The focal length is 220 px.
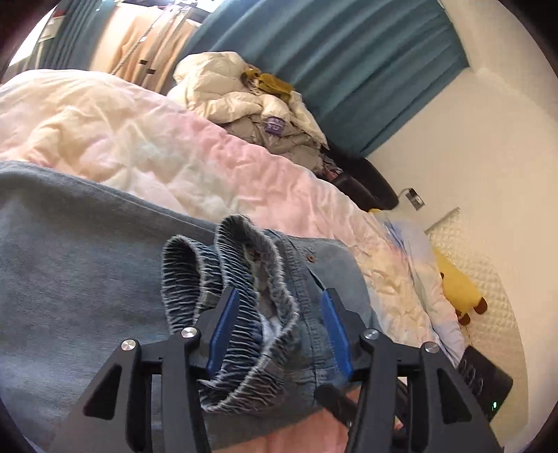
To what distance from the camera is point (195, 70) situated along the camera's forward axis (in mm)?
637

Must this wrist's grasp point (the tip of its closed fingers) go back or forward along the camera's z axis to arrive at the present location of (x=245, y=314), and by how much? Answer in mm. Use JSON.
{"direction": "forward", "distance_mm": 29}

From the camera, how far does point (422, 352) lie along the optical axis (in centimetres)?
6.1

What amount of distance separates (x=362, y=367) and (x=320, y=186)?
1.846 feet

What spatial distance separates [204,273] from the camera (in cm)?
15.8

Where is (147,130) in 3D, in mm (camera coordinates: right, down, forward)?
(-200, -163, 250)

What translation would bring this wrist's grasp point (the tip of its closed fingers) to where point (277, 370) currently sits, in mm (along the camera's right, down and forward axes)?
(0, 59, 0)

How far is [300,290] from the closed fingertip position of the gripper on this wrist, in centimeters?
11.4

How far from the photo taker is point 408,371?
0.060m

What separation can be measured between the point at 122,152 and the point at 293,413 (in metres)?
0.363

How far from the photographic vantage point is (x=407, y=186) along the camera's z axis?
1.445m

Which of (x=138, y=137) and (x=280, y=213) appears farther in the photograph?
(x=280, y=213)

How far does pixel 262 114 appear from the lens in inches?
32.76

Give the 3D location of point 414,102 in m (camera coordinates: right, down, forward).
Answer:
(1.209, -1.208, 1.322)

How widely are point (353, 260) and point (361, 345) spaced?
0.301 metres

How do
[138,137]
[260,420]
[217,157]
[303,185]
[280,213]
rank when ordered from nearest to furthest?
[260,420] < [138,137] < [217,157] < [280,213] < [303,185]

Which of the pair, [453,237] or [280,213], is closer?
[280,213]

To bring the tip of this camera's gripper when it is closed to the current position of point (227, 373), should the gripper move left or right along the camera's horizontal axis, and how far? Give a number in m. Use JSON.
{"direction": "left", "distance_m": 0.035}

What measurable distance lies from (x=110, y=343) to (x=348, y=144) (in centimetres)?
196.6

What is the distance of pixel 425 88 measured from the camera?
1183 mm

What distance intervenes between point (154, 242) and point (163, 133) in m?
0.199

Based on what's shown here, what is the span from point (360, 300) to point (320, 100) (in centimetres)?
146.8

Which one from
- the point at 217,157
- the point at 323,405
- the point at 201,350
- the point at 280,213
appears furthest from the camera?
the point at 280,213

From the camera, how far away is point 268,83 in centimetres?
79.7

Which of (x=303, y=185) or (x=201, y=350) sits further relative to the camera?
(x=303, y=185)

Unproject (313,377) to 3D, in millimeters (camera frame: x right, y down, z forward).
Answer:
(35, 140, 178)

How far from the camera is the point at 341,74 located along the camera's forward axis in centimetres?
110.8
